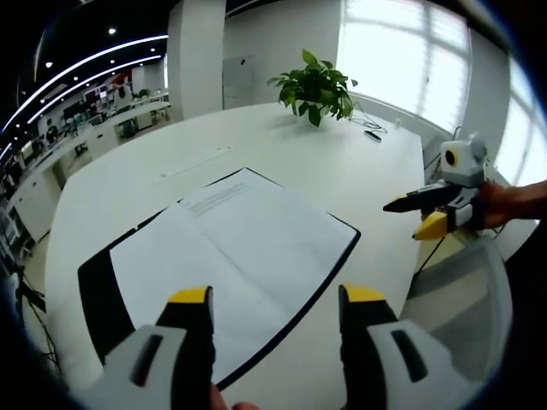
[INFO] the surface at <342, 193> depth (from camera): 40.2 centimetres
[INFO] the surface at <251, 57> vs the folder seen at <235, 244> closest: the folder seen at <235, 244>
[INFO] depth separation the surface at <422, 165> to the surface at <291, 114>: 35.2 centimetres
